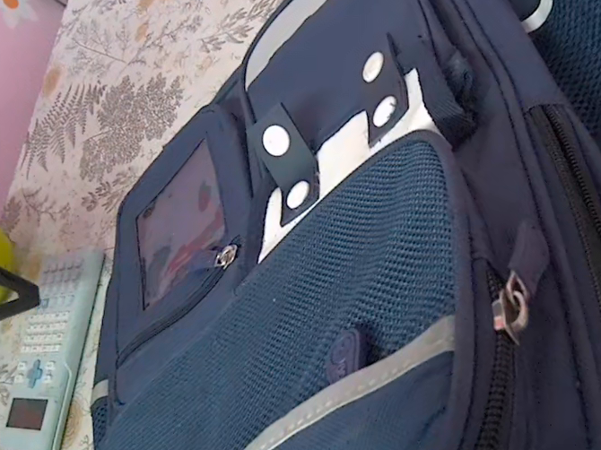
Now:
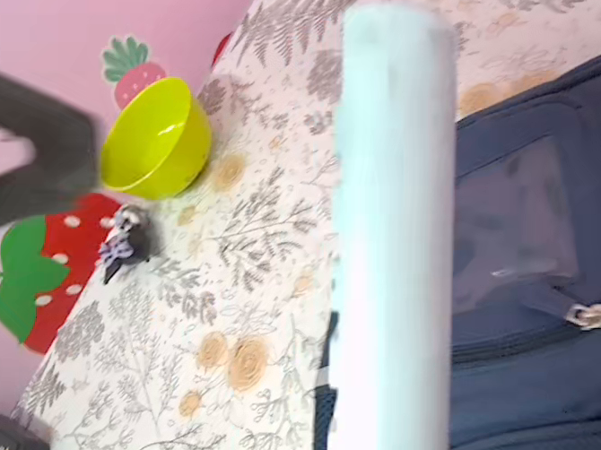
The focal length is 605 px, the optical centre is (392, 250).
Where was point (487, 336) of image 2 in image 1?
[177, 303]
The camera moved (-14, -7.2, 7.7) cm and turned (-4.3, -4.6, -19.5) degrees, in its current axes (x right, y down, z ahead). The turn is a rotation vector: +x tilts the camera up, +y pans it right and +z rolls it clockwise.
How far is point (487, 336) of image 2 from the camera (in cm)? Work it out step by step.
In image 1: (177, 303)
Lens distortion: small
Corrected for the turn = (177, 303) rotated by (4.3, 4.6, 19.5) degrees = (232, 193)
Disparity in x = 232 − 487 = -255 px
Pixels from centre = 232 − 392 = -160 px
Depth = (focal length × move right − pixels from centre × move ahead) ÷ disparity = (605 × (-14) − (-160) × 7.7) ÷ (-255) = (-8470 − (-1232)) ÷ (-255) = -7238 ÷ (-255) = 28.4 cm
